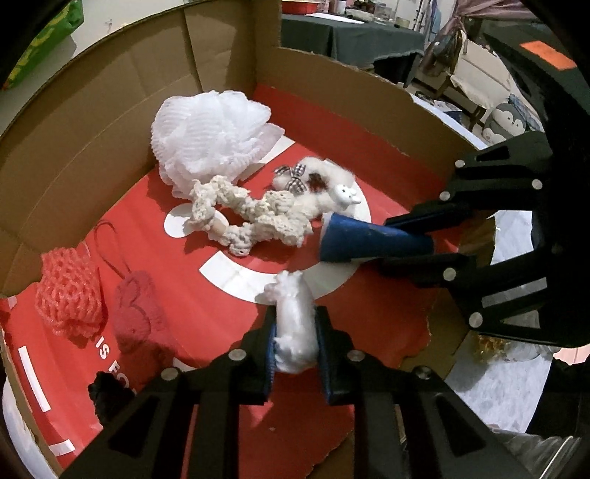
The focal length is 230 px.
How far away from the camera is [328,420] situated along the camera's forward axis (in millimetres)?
103

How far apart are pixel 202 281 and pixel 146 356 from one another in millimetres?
60

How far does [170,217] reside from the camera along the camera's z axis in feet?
0.499

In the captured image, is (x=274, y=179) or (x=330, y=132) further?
(x=330, y=132)

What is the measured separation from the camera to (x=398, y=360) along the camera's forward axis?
0.115 metres

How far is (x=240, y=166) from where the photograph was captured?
136 millimetres

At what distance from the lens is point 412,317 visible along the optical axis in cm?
12.8

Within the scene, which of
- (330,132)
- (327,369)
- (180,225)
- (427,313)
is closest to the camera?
(327,369)

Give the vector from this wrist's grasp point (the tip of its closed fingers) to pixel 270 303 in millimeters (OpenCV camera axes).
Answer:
(-15, -7, 0)

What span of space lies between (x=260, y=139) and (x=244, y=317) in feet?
0.382

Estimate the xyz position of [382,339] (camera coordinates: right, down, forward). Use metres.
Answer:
(0.052, 0.051, 0.123)

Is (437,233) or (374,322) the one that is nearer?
(374,322)

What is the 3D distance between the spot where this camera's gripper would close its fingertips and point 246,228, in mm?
59

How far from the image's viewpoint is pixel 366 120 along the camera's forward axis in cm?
15.5

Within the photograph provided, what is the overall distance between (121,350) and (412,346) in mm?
168

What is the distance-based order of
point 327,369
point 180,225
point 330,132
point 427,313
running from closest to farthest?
point 327,369 < point 427,313 < point 180,225 < point 330,132

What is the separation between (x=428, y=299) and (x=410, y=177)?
0.314ft

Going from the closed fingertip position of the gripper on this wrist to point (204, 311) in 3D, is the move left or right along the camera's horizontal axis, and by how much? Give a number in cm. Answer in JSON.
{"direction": "left", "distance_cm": 5.6}

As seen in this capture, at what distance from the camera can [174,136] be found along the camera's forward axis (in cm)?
11.6

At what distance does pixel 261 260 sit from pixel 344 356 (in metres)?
0.083

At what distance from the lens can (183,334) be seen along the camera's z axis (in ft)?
0.398

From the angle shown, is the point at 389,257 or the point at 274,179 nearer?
the point at 389,257

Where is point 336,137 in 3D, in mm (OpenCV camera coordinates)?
(36, -103, 177)

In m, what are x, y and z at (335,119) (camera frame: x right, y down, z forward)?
(0.035, -0.120, 0.171)

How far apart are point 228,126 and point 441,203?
13.9cm

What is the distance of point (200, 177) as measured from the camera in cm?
12.7

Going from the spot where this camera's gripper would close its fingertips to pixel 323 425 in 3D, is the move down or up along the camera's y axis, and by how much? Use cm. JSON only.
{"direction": "down", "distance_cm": 6.1}
